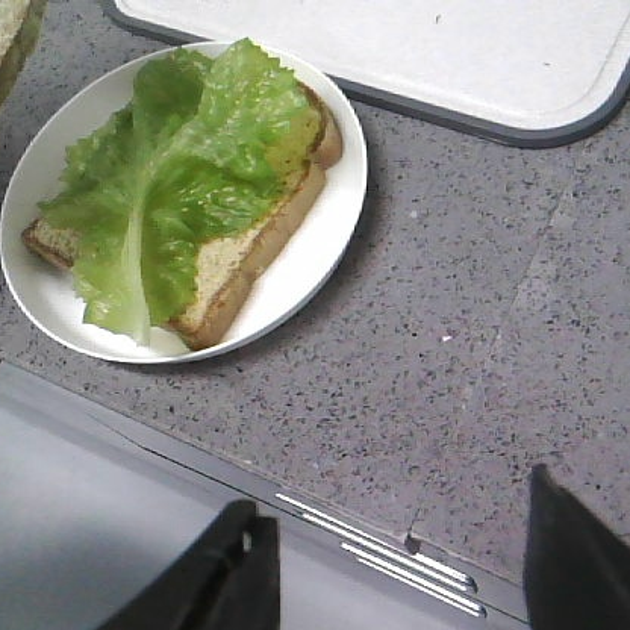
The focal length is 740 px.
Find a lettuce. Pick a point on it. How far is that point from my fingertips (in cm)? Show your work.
Where the fingertips would meet: pixel (402, 550), depth ≈ 11.7 cm
Lettuce: pixel (187, 165), depth ≈ 34.2 cm
Ahead = object depth − fingertip depth = 34.2 − 11.7 = 22.5 cm
Right of the fingertips ≈ -9.3 cm
Down from the fingertips ≈ -11.4 cm
Distance = √(ahead² + right² + down²) = √(22.5² + (-9.3)² + (-11.4)²) = 26.9 cm
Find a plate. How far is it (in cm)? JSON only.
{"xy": [305, 264], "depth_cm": 35.1}
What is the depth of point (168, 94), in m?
0.369
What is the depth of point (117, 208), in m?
0.343
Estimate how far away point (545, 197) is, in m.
0.353
